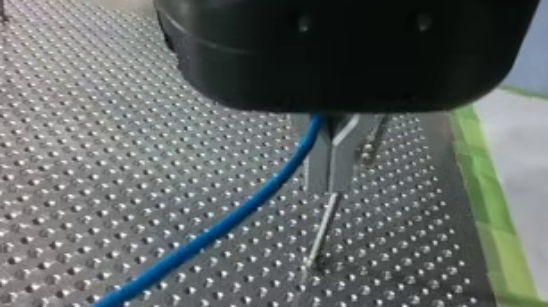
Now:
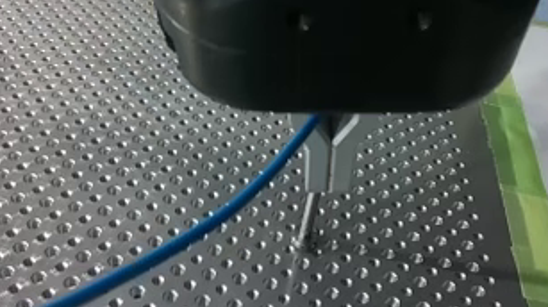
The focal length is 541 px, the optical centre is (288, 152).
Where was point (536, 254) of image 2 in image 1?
[508, 279]
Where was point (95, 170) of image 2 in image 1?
[125, 194]
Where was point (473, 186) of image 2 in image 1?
[454, 221]
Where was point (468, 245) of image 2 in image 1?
[452, 270]
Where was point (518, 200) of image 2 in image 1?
[491, 235]
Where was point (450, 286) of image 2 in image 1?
[439, 304]
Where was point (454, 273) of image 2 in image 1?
[442, 294]
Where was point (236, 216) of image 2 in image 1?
[253, 239]
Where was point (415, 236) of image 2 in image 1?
[407, 261]
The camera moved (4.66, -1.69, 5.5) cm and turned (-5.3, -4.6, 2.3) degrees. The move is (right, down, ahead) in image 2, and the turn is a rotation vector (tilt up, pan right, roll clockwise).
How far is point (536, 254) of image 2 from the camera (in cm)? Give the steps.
In image 1: (508, 279)
Lens distortion: small
Corrected for the turn = (508, 279) rotated by (5.3, 4.6, -2.3) degrees = (560, 221)
Shift in y = 221 − 254 = -33 px
Pixels from centre = 221 − 152 = 69 px
Depth = (focal length × move down − pixels from centre × move ahead) / shift = (541 × (-1.69) − 69 × 5.5) / (-33) = (-914.29 − 379.5) / (-33) = -1293.79 / (-33) = 39.2 cm
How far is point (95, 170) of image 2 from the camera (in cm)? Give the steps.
In image 1: (125, 194)
Lens distortion: small
Corrected for the turn = (125, 194) rotated by (5.3, 4.6, -2.3) degrees = (173, 149)
Shift in x = 173 − 95 = 78 px
Pixels from centre = 173 − 288 = -115 px
Depth = (focal length × move right − pixels from centre × move ahead) / shift = (541 × 4.66 − (-115) × 5.5) / 78 = (2521.06 − (-632.5)) / 78 = 3153.56 / 78 = 40.4 cm
